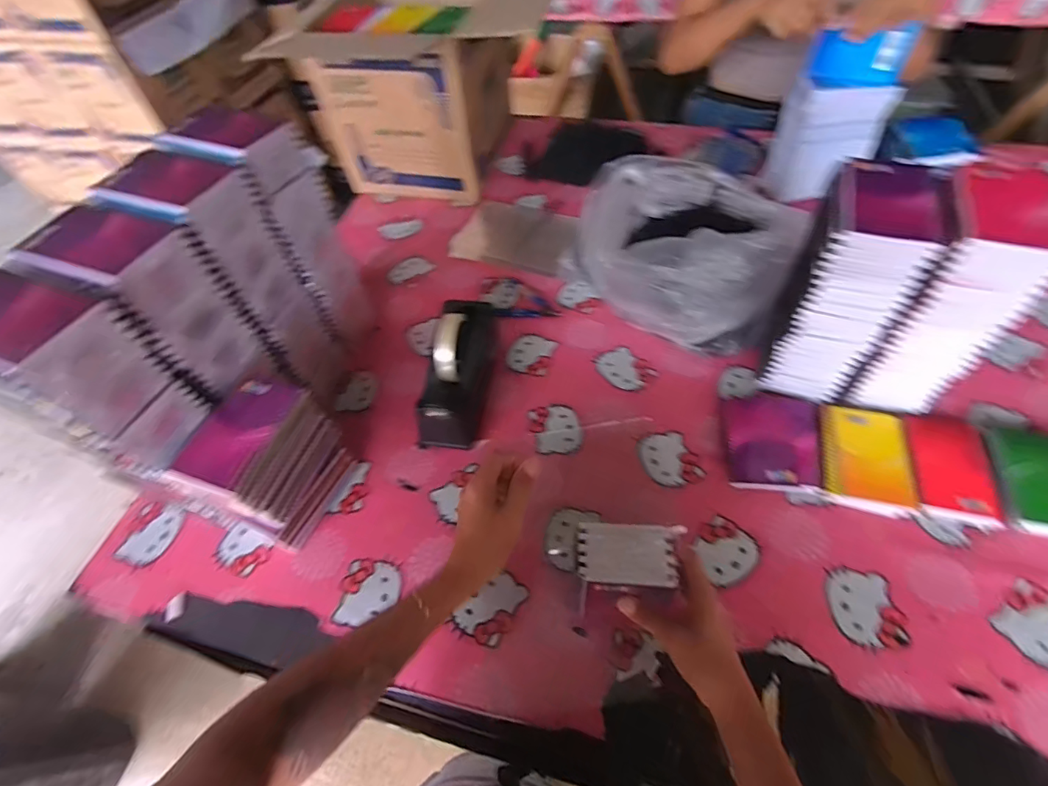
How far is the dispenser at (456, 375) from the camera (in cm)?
69.7
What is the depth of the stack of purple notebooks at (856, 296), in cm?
59.5
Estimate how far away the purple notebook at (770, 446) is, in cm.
64.9
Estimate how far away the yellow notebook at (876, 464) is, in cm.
63.0
